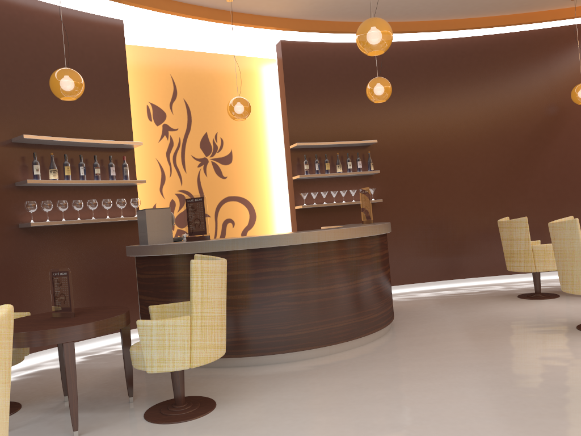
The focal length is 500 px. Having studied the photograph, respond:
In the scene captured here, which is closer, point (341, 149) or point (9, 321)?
point (9, 321)

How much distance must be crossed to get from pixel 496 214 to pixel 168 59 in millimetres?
5397

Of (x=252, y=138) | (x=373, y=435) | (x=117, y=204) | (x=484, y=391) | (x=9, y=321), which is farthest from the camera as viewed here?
(x=252, y=138)

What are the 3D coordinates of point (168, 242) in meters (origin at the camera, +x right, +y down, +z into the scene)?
(-1.16, 0.24, 4.79)

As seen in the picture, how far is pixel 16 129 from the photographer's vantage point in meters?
5.13

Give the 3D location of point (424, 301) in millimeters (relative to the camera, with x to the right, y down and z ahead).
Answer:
(1764, 1100, 6615)

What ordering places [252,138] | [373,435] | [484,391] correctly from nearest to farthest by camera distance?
1. [373,435]
2. [484,391]
3. [252,138]

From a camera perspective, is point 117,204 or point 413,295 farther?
point 413,295

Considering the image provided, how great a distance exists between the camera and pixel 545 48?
766 cm

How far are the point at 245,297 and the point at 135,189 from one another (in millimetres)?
2530

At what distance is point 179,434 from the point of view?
2.98 m

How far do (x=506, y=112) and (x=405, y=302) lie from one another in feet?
11.2

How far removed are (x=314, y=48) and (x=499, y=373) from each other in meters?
5.35

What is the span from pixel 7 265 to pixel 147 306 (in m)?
1.50

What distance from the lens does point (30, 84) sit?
5.27 m

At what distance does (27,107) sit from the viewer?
17.2ft

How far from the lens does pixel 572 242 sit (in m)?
4.33

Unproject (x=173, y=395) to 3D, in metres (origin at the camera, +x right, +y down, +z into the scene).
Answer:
(-0.86, 1.30, 3.69)

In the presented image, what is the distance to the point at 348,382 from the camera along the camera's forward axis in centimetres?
364

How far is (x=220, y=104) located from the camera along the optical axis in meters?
7.50

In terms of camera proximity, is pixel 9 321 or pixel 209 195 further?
pixel 209 195

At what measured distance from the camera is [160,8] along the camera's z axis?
6008 millimetres

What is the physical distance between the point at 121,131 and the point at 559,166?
6.32 m
